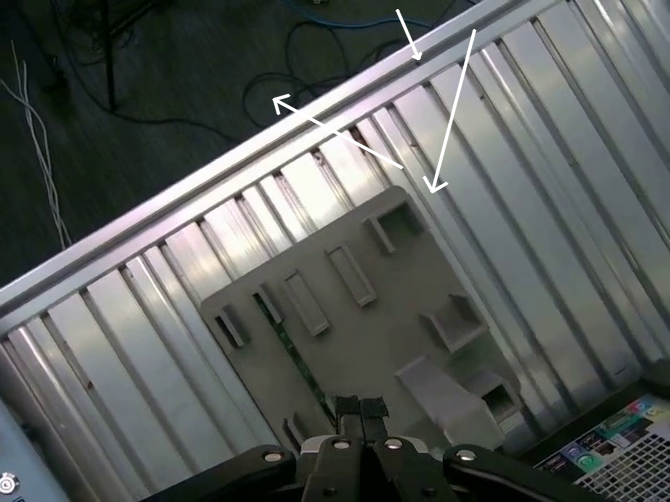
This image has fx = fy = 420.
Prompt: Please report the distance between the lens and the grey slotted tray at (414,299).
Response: 365 mm.

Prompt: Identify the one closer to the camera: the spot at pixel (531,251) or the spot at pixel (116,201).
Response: The spot at pixel (531,251).

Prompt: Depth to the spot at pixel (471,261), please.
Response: 376 mm.

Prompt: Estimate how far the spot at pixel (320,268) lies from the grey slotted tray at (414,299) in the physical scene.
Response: 86 mm.

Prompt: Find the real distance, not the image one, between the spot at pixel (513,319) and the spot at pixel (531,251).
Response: 64 mm.

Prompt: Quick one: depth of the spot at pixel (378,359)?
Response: 362 mm.

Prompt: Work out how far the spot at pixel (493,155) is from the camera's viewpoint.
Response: 378 mm.

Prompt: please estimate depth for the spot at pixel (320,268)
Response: 361 mm.

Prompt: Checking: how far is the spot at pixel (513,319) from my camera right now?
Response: 376 mm.

